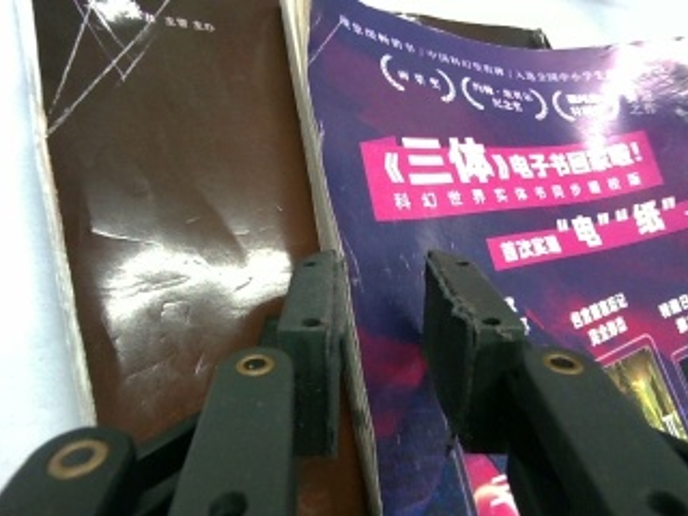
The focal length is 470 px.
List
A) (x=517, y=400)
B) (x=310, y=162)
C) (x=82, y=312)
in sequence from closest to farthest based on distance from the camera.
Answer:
(x=517, y=400)
(x=82, y=312)
(x=310, y=162)

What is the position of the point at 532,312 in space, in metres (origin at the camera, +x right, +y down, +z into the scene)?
(0.050, 0.015, 0.124)

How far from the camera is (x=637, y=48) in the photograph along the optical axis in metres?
0.19

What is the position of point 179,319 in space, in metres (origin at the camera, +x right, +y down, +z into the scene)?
(-0.035, 0.013, 0.099)

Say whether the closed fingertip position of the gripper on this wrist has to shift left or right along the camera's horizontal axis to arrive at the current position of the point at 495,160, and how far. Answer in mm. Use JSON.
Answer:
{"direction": "right", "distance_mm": 38}

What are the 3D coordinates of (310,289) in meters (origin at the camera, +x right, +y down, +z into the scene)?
(-0.006, 0.005, 0.082)

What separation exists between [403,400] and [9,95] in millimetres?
111

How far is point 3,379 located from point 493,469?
0.10m

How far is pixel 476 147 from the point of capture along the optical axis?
0.480 feet

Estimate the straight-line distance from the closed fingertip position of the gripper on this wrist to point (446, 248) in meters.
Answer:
0.02

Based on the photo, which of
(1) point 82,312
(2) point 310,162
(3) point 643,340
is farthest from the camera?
(3) point 643,340

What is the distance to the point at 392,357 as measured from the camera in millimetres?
94

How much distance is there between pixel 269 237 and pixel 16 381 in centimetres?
5.9

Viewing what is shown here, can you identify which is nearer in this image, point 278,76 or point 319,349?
point 319,349

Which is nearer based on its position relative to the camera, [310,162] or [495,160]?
[310,162]

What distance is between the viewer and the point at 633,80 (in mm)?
189

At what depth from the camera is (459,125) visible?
147mm

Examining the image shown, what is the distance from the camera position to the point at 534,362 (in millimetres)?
68

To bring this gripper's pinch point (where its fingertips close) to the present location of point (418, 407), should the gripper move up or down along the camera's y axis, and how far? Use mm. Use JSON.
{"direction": "down", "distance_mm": 22}

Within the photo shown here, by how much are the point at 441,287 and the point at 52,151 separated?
84mm

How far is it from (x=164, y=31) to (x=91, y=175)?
0.162ft

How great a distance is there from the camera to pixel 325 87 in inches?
4.70

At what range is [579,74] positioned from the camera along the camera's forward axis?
18.5 centimetres

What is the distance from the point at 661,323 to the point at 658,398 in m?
0.03

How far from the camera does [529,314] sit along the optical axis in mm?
123

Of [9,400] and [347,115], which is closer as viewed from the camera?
[9,400]

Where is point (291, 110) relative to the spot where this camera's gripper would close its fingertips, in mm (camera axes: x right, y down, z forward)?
(-24, -48, 14)
